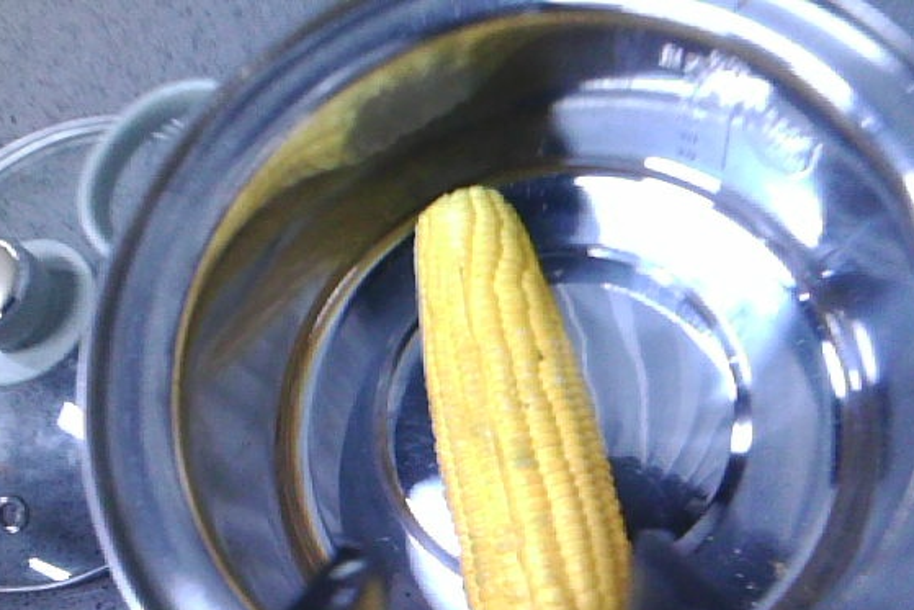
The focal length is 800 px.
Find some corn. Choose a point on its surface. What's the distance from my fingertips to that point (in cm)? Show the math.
Where the fingertips would meet: at (501, 592), depth ~ 11.7 cm
Corn: at (520, 491), depth ~ 21.9 cm
Forward = object depth - fingertip depth = 21.9 - 11.7 = 10.2 cm
Right of the fingertips ~ 0.6 cm
Down from the fingertips ~ 0.0 cm
Distance = sqrt(forward**2 + right**2 + down**2) = sqrt(10.2**2 + 0.6**2 + 0.0**2) = 10.2 cm
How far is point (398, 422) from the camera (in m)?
0.297
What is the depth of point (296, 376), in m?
0.284
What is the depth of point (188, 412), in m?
0.229
